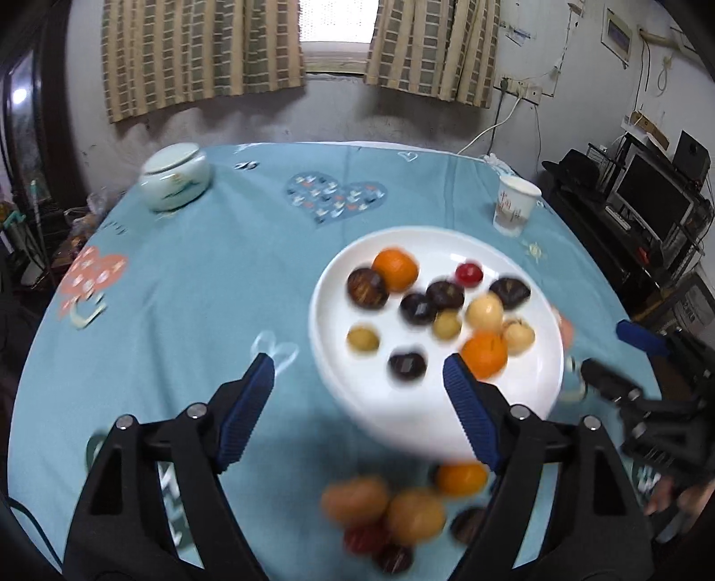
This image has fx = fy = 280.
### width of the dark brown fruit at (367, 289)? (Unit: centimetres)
Approximately 3.8 cm

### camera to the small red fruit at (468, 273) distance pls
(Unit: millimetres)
Approximately 286 mm

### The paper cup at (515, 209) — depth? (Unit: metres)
Approximately 0.356 m

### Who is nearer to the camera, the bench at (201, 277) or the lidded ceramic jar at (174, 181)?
The bench

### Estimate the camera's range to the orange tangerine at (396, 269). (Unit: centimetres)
Approximately 26.2 cm

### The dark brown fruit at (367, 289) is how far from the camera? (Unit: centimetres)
Approximately 25.0 cm

